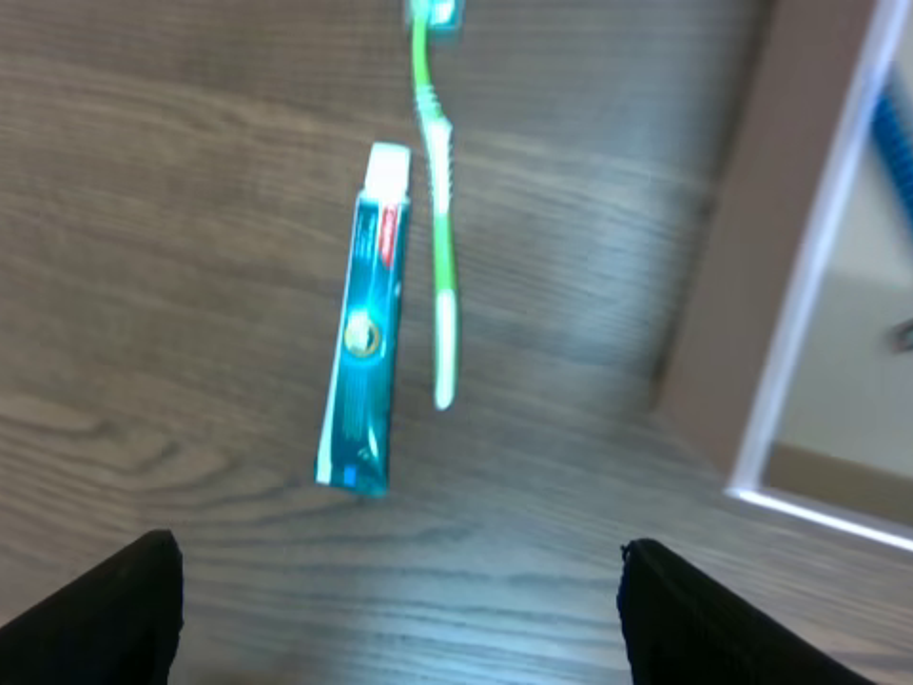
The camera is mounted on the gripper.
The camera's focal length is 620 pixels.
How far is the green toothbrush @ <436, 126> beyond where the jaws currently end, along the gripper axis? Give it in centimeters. approximately 19.6cm
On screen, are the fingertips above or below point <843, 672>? above
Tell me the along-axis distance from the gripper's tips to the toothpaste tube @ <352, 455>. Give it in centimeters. approximately 14.6cm
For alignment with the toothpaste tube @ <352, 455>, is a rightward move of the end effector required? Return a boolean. false
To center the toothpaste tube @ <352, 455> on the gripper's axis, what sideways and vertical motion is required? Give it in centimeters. 2.3cm to the left; 8.7cm down
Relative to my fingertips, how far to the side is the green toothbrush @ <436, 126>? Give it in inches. 0.5in to the right
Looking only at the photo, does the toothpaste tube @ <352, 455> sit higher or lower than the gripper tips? higher
